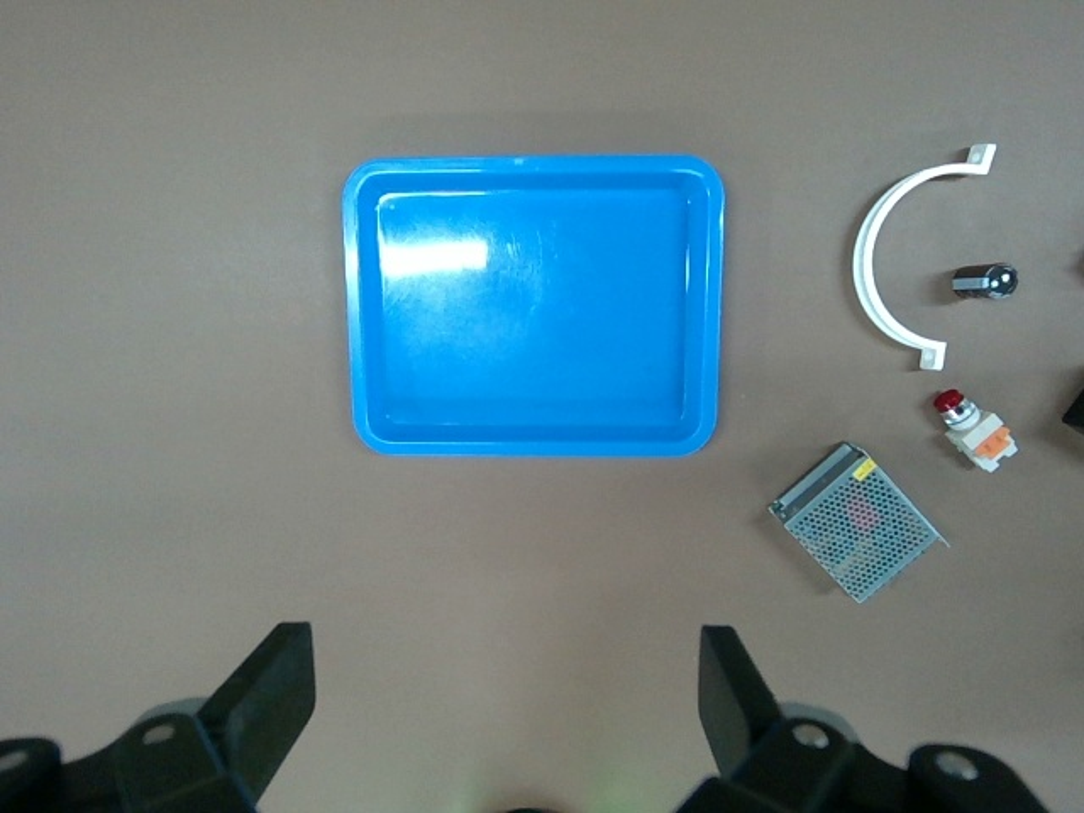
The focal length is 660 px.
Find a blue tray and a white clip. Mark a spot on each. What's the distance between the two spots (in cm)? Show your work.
Blue tray: pixel (536, 297), depth: about 61.0 cm
White clip: pixel (979, 156), depth: about 56.3 cm
Offset across the image: about 40.2 cm
Depth offset = 61.0 - 56.3 = 4.7 cm
Distance = sqrt(offset across the image^2 + depth offset^2) = sqrt(40.2^2 + 4.7^2) = 40.5 cm
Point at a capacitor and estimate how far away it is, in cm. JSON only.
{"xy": [995, 280], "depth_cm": 55.5}
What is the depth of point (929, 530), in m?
0.60
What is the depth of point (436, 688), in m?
0.69
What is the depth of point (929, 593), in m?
0.66
